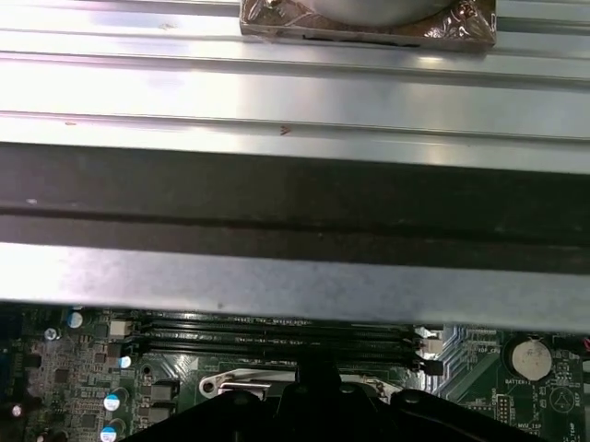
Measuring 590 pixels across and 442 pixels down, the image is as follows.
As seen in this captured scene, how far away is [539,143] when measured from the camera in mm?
226

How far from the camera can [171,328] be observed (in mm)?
184

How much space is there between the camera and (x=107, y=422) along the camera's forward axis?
0.18 meters

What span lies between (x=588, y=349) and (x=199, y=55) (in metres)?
0.27

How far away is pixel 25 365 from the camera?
183 mm

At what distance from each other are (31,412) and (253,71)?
22.3cm

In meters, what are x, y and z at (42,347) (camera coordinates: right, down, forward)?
(-0.127, 0.063, 0.184)

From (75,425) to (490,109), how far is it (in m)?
0.29

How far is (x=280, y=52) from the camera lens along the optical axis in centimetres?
23.0

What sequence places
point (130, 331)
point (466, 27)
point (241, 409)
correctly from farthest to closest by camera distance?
point (466, 27)
point (130, 331)
point (241, 409)

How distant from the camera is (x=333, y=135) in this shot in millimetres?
227

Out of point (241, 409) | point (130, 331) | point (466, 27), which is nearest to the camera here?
point (241, 409)

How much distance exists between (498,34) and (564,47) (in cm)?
4.4

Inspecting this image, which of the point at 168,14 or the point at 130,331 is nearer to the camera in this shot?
the point at 130,331

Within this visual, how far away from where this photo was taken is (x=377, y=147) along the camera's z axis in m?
0.22

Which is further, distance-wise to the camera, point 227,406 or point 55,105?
point 55,105

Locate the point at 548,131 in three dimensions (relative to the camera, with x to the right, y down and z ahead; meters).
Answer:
(0.159, -0.059, 0.225)

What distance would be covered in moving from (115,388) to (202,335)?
0.166 feet

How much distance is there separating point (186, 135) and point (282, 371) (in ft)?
0.49

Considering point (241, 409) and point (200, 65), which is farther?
point (200, 65)

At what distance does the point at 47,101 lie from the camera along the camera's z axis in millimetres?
224

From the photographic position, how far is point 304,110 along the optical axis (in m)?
0.23

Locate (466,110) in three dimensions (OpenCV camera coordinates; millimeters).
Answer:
(109, -71, 227)
